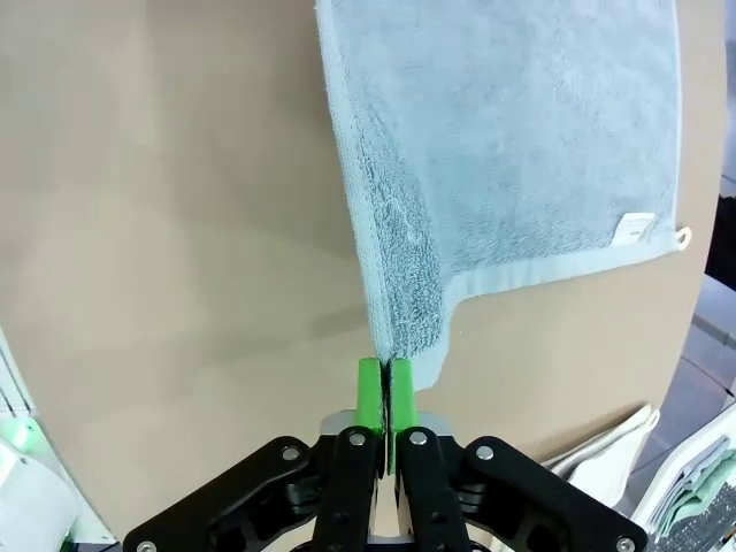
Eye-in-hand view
**Question:** I want to know how far the spot at 294,25 is from the camera.
A. 12.1 centimetres
B. 25.5 centimetres
C. 17.6 centimetres
D. 37.0 centimetres
**Answer:** C

**Question:** Estimate depth: the small white tag at 636,229.
A. 27.9 centimetres
B. 55.0 centimetres
C. 108.5 centimetres
**Answer:** A

**Question:** Give the range difference of the spot at 562,96 relative to the spot at 79,212.
A. 25.1 centimetres
B. 7.6 centimetres
C. 13.8 centimetres
D. 4.2 centimetres
**Answer:** D

